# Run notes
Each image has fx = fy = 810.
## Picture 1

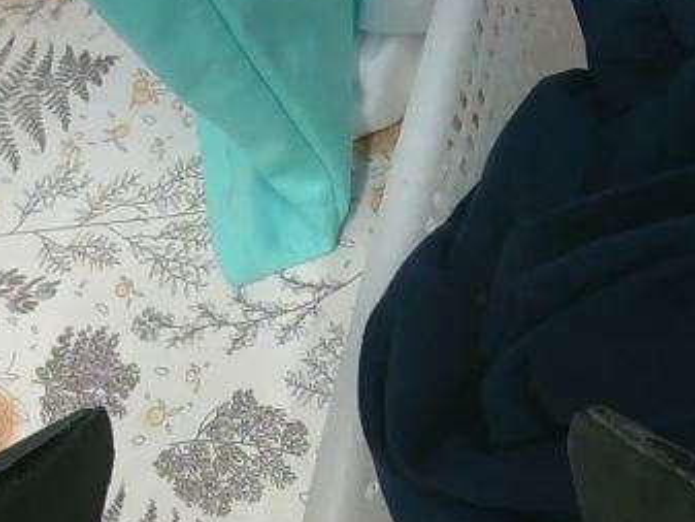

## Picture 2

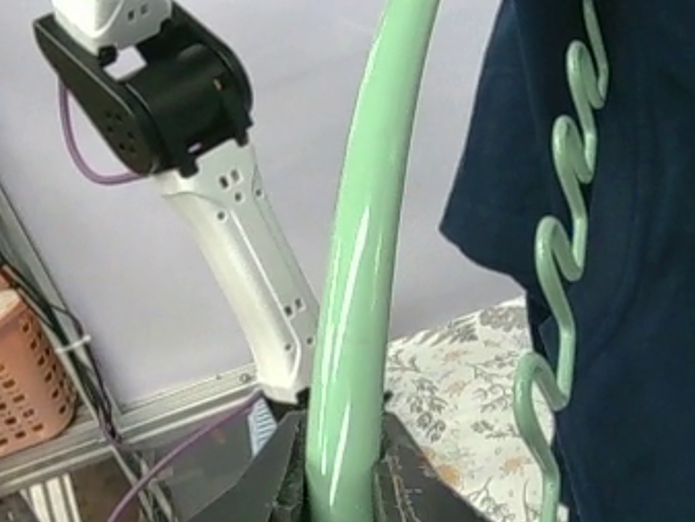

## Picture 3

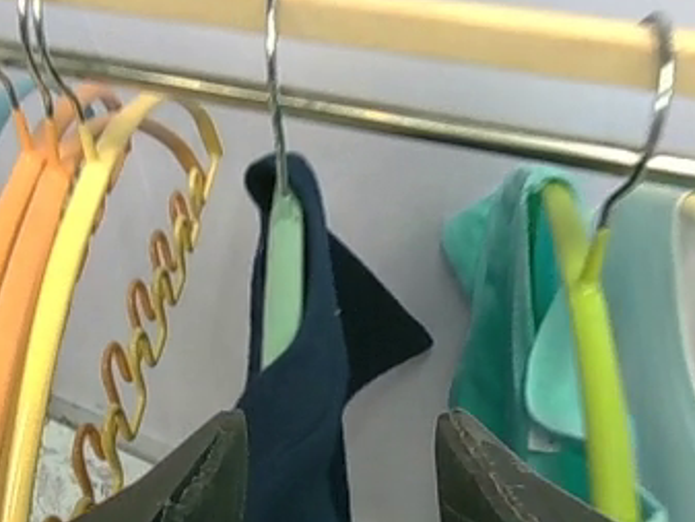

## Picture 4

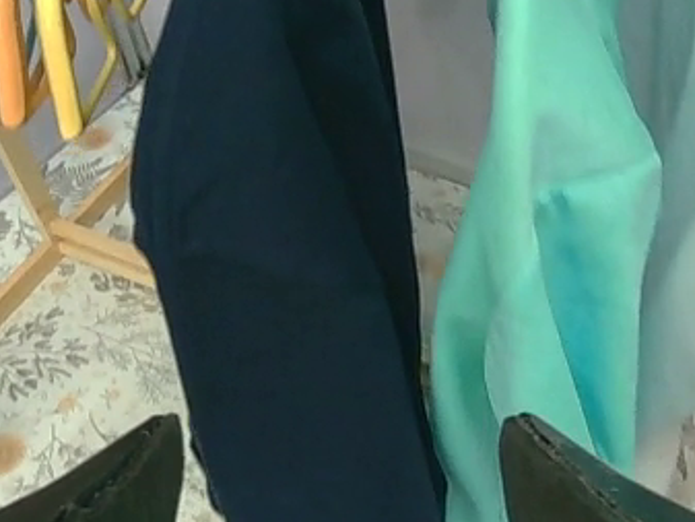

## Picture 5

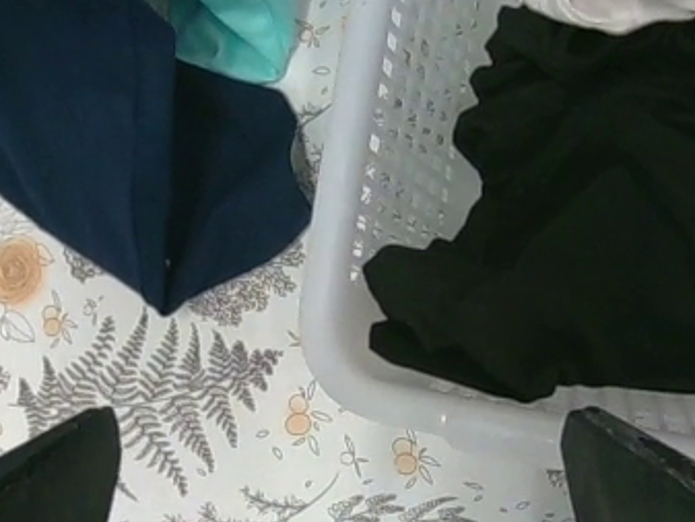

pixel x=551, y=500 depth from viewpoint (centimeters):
36.3
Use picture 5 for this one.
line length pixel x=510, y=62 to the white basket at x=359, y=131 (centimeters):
9.0
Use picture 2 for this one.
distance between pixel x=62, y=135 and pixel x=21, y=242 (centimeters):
12.4
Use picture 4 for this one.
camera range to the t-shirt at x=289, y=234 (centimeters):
26.7
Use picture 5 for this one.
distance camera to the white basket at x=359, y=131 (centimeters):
31.1
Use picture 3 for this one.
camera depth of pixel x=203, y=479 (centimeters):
10.5
